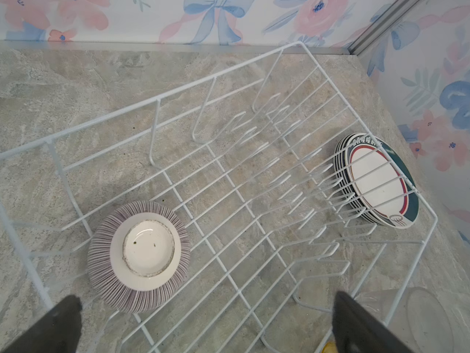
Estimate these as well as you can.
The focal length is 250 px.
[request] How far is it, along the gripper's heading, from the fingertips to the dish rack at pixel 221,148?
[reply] 31.7cm in the pointing direction.
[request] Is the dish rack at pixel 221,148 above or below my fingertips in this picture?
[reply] In the picture, the dish rack at pixel 221,148 is above the fingertips.
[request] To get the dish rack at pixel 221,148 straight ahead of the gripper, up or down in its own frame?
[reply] It's down in the gripper's frame.
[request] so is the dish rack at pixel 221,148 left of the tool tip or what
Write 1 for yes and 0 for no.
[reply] 0
